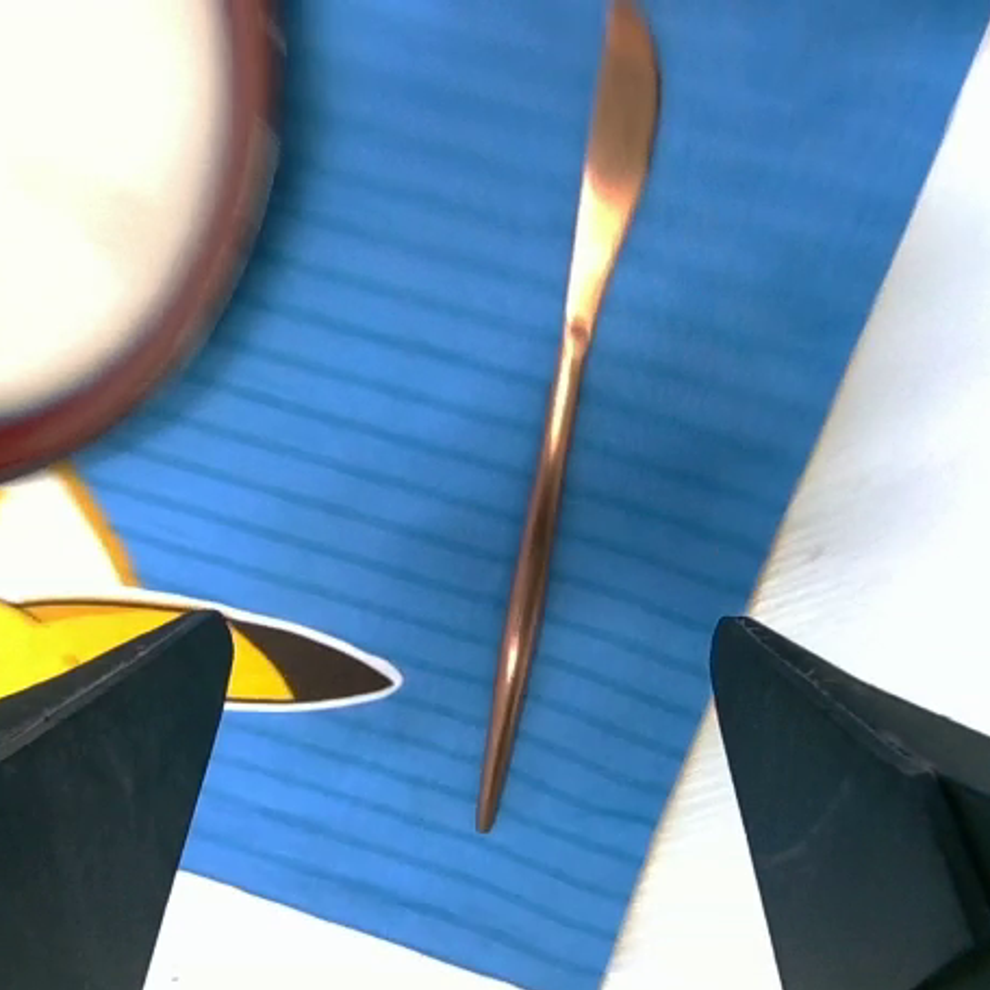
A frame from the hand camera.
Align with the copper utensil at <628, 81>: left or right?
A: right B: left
A
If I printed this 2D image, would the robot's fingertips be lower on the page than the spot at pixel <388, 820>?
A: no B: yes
A
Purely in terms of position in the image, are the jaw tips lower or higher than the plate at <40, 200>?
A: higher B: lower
B
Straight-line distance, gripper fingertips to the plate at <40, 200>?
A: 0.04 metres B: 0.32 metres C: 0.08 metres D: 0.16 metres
D
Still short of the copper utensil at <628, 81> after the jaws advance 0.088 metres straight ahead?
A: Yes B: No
A
